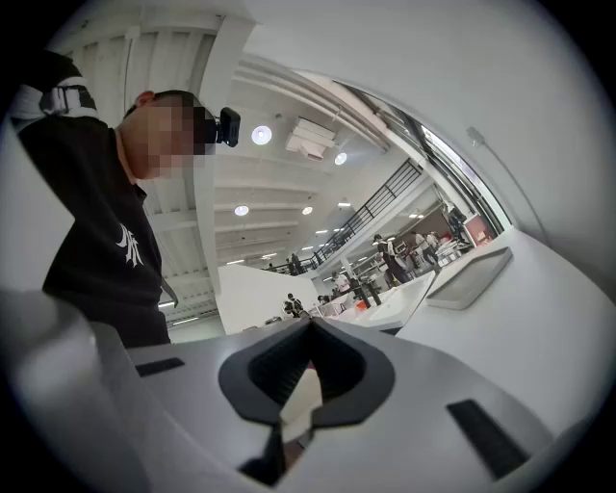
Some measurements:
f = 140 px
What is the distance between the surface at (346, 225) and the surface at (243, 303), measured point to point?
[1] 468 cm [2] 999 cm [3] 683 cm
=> [1] 468 cm
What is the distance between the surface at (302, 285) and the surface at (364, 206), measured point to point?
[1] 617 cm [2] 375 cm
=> [2] 375 cm
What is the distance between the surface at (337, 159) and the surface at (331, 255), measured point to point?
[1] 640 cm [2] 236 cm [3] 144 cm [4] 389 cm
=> [4] 389 cm
